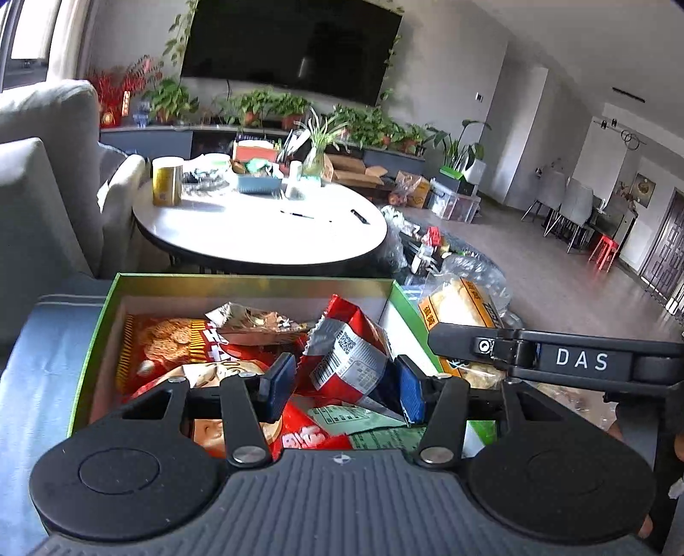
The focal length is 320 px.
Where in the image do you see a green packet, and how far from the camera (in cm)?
[364,428], 18.6 cm

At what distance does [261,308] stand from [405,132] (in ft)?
8.19

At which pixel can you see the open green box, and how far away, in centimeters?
[96, 342], 16.5 centimeters

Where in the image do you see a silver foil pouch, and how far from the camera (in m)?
[257, 321], 0.240 m

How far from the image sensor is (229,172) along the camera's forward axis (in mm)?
854

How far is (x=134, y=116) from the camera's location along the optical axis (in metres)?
1.54

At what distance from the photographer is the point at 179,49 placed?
1473mm

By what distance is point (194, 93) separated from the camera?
1730mm

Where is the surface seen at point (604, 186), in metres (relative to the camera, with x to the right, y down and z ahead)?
(4.093, -1.553, 3.550)

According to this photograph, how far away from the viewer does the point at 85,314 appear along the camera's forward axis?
25.0cm

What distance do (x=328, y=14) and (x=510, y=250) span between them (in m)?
2.39

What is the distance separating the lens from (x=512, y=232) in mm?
2967

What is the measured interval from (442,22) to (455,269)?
2.97 meters

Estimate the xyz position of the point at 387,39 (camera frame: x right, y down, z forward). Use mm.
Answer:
(359, -1949, 1962)

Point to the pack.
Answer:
(460, 306)

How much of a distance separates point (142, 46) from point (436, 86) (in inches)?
95.05

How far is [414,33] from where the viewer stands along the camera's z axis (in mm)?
2019

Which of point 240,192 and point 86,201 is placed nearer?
point 86,201

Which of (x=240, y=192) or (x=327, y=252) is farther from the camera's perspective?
(x=240, y=192)

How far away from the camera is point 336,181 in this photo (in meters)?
2.00

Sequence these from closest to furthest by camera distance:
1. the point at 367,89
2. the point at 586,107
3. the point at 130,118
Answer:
the point at 130,118 < the point at 367,89 < the point at 586,107
